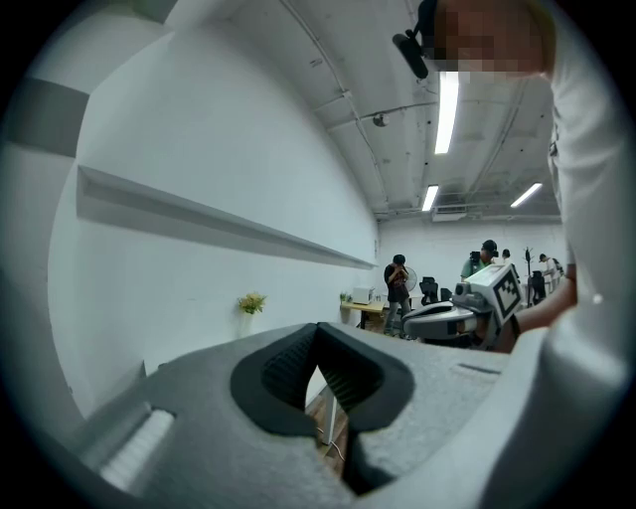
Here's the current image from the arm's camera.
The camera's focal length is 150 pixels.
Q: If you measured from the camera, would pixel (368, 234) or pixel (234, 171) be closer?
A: Pixel (234, 171).
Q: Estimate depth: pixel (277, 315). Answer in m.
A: Roughly 1.15 m.
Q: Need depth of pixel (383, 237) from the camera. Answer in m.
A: Roughly 5.13 m.
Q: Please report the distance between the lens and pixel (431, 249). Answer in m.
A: Roughly 4.47 m.
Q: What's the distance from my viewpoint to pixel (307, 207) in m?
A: Roughly 1.28 m.
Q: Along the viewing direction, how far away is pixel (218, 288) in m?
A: Roughly 0.75 m.
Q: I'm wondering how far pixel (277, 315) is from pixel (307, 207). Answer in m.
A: Roughly 0.95 m.
